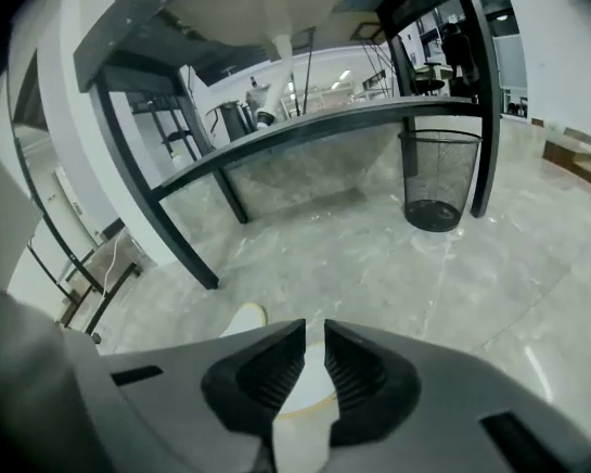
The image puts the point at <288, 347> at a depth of 3.2 in.
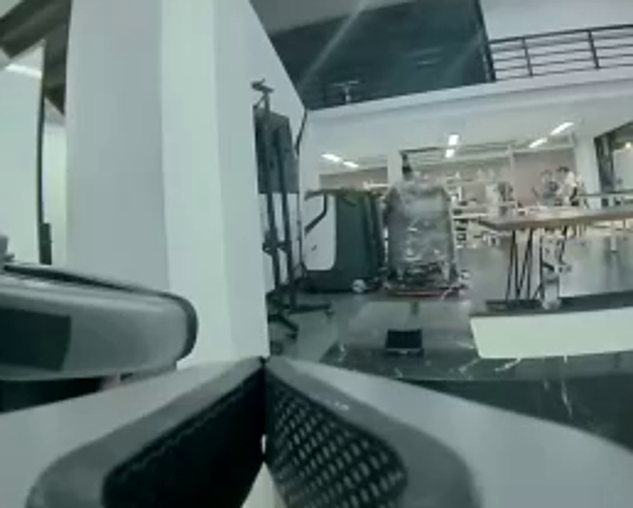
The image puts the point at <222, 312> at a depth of 41.9 in.
